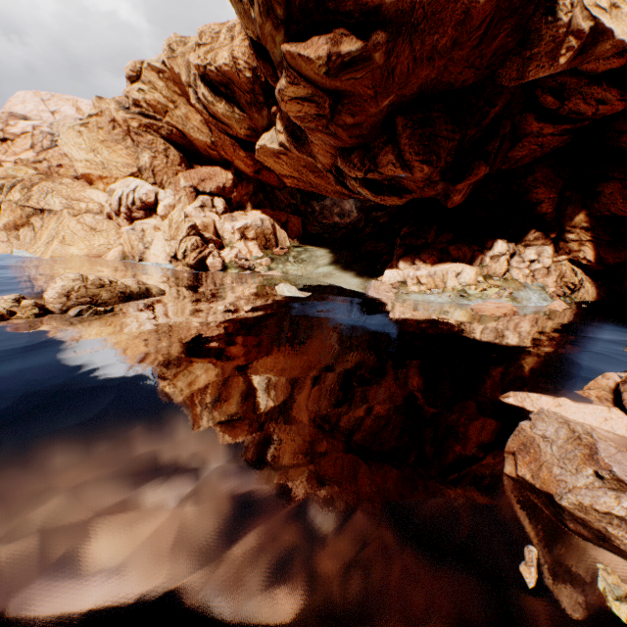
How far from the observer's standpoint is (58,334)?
62.0ft

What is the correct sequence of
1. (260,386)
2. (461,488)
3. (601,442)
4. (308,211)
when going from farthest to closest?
1. (308,211)
2. (260,386)
3. (461,488)
4. (601,442)

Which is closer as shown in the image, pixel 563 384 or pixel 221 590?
pixel 221 590

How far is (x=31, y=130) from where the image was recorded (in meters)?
69.7

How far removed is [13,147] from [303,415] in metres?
94.5

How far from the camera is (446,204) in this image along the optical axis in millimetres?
36969

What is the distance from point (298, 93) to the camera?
26016 millimetres

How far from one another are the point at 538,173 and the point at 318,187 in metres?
28.2

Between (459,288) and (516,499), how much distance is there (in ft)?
98.2

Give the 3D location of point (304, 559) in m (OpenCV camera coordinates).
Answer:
(-0.21, 5.43, 6.91)

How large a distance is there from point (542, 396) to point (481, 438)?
14.2 feet

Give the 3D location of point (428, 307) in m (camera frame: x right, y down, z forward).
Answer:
(11.30, -0.63, 30.78)

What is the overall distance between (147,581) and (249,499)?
104 inches

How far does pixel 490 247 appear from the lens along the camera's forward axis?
3791 centimetres

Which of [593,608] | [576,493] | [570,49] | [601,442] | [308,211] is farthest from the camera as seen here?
[308,211]

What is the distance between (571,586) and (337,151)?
36.8 metres

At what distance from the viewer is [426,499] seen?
340 inches

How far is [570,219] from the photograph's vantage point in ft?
123

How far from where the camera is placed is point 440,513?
8.21 m

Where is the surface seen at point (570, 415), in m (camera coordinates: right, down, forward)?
(10.54, 4.19, 12.84)

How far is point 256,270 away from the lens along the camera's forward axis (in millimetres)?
46906

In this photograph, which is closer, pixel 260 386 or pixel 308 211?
pixel 260 386

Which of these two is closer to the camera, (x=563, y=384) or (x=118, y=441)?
(x=118, y=441)
